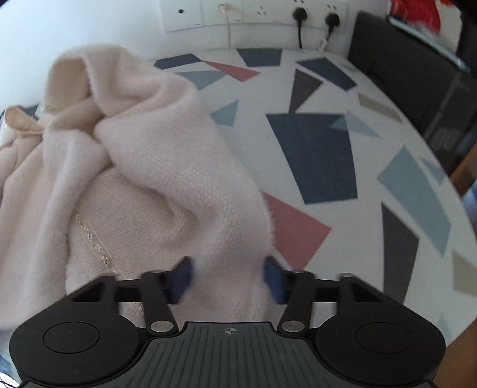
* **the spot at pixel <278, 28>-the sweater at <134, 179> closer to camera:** the sweater at <134, 179>
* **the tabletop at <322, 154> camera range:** 232 millimeters
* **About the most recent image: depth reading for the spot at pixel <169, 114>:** 192 millimeters
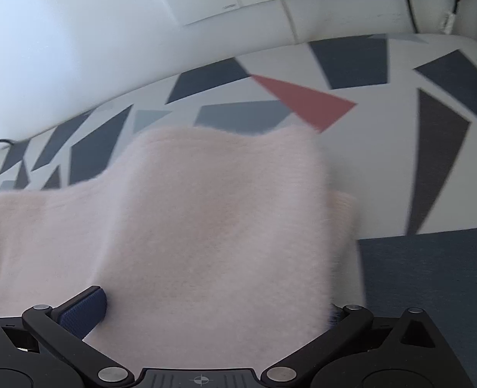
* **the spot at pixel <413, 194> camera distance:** 166 millimeters
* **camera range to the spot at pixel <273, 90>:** 279 millimeters
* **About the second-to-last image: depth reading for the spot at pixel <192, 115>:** 197 millimeters
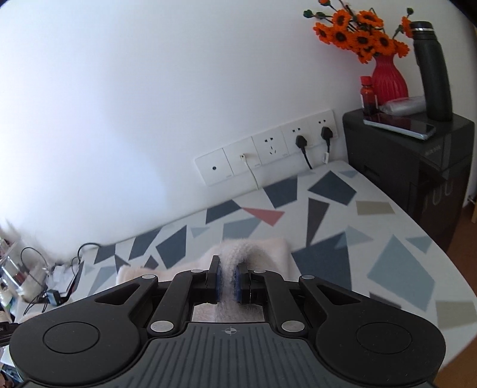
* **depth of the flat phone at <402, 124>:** 332 millimeters
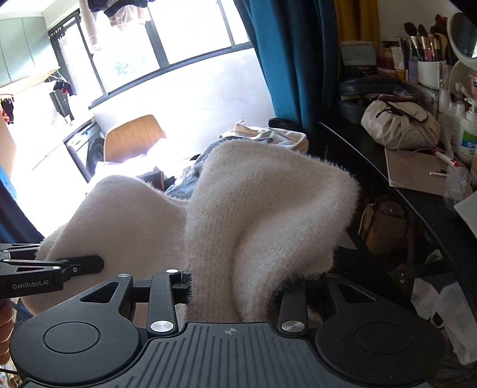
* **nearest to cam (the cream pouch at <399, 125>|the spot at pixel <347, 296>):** the spot at pixel <347, 296>
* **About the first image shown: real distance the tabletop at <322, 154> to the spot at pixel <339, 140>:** 42 millimeters
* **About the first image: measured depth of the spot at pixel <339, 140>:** 244 millimeters
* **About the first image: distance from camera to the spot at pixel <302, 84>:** 317 millimeters
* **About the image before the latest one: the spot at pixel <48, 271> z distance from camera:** 711 millimeters
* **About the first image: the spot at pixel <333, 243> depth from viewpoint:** 179 millimeters
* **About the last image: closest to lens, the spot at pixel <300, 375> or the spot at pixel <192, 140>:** the spot at pixel <300, 375>
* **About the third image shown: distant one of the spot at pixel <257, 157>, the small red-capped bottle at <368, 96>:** the spot at pixel <257, 157>
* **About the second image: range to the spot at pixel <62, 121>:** 456 millimeters
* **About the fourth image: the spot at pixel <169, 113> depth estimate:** 2151 millimeters
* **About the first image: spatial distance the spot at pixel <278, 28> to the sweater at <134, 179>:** 483 millimeters
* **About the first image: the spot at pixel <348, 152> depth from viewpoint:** 234 millimeters
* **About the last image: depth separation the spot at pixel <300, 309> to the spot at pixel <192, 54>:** 1799 millimeters
